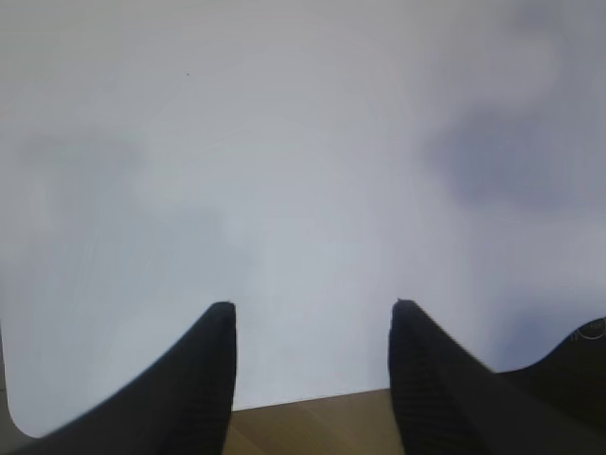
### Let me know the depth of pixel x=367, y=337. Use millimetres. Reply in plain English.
The range from the camera to pixel x=367, y=337 is 334 mm.

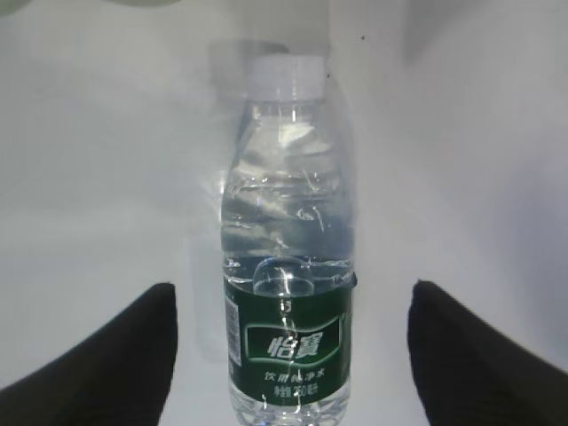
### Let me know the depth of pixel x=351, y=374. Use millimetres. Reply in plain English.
The range from the camera to pixel x=351, y=374 is 259 mm.

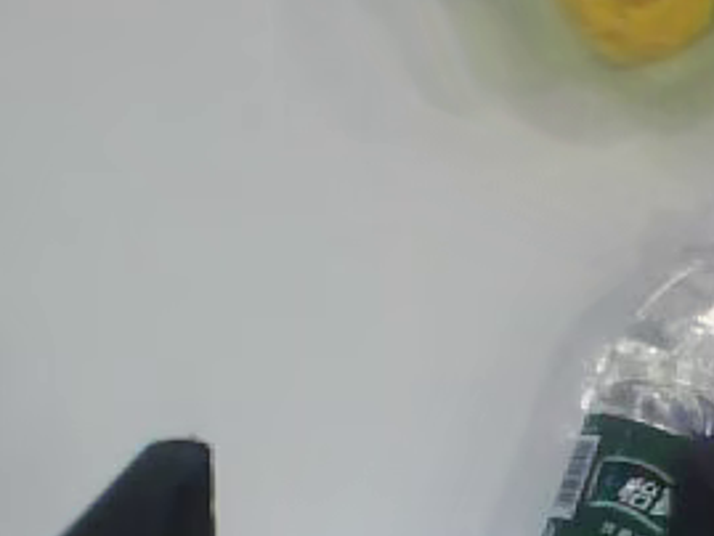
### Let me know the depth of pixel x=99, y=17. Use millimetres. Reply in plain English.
The range from the camera to pixel x=99, y=17 is 636 mm.

